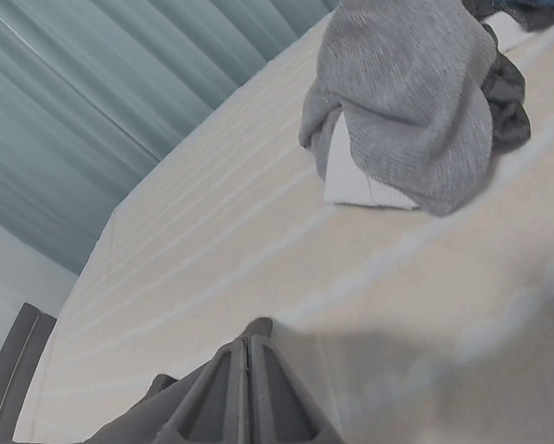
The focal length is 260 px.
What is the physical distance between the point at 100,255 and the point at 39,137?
1060 mm

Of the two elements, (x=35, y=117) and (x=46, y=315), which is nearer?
(x=35, y=117)

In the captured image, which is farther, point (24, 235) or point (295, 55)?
point (24, 235)

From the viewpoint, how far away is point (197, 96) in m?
1.18

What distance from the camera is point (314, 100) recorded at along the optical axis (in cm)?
26.6

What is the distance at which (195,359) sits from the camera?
0.23 metres

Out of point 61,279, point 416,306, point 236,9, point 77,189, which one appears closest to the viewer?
point 416,306

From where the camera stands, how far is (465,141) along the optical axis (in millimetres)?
130

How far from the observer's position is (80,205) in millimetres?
1523

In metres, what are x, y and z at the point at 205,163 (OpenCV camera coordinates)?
(-0.175, -0.144, 0.611)

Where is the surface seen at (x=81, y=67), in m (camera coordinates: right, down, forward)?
(-0.980, -0.790, 0.959)

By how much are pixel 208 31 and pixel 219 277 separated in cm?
121.1

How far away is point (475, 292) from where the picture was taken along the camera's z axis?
0.13 metres

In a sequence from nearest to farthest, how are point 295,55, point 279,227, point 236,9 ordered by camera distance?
point 279,227, point 295,55, point 236,9

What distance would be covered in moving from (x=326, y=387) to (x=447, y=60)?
20.8 cm

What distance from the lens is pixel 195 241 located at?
0.38 m

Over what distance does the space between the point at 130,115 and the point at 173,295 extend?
1.25 m

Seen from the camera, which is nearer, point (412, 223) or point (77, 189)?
point (412, 223)

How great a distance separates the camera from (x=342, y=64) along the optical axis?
0.618ft

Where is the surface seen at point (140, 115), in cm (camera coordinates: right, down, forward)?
(-71.6, -57.0, 119.0)

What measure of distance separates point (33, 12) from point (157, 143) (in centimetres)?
100.9

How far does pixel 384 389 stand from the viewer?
0.422 feet

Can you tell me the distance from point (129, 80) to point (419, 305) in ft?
4.75
